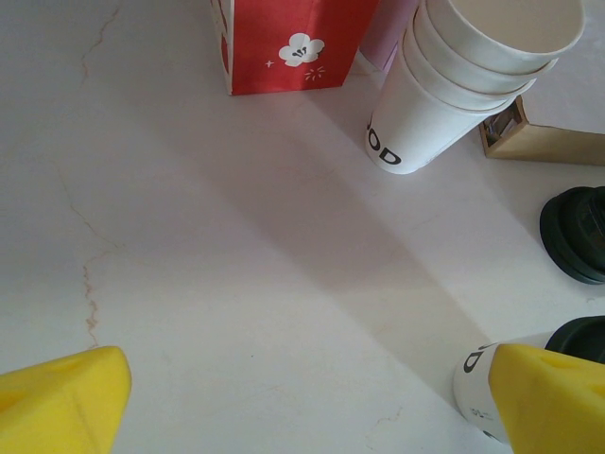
If this photo were placed immediately to the right of another photo, would the cup be closer to the join than to this photo's outer edge? No
To tow the cup closer to the centre of the photo, which side of it should the rope be tied to, left or right? Left
